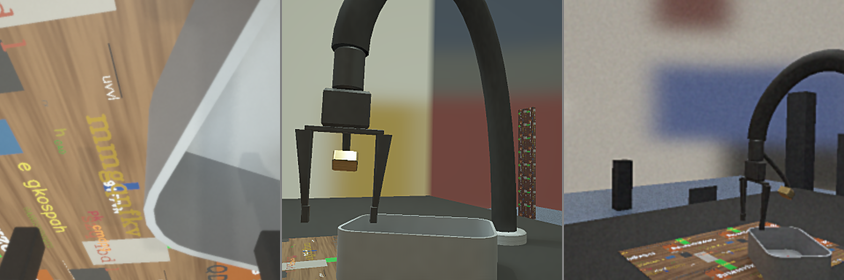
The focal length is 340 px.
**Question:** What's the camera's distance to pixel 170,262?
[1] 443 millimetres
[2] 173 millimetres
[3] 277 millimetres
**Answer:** [3]

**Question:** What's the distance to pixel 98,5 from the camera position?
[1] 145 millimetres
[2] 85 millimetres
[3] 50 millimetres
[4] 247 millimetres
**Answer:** [1]

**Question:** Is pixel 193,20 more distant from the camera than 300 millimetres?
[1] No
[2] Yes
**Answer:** [1]

